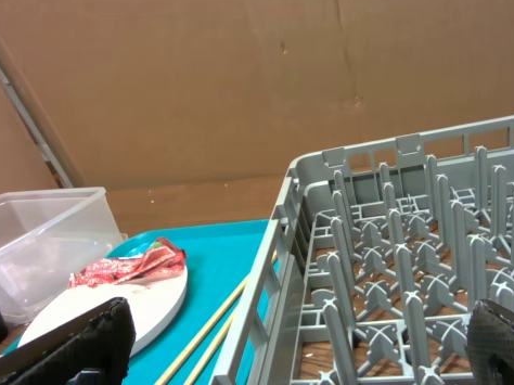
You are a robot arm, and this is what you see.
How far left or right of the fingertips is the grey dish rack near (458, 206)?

From here, 0.133 m to the right.

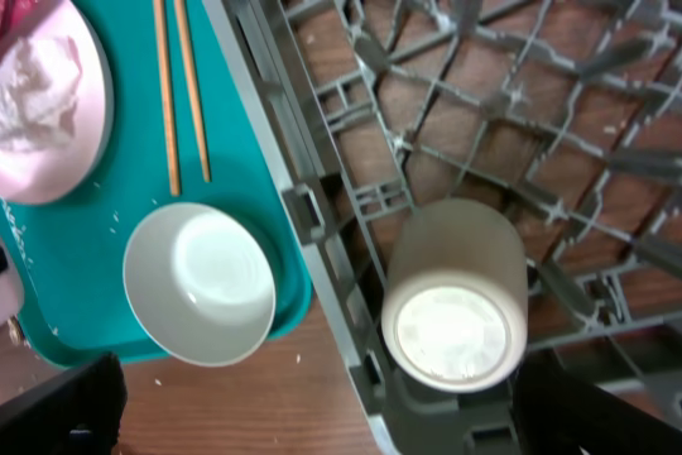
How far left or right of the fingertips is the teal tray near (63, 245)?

From here, 0.234 m to the left.

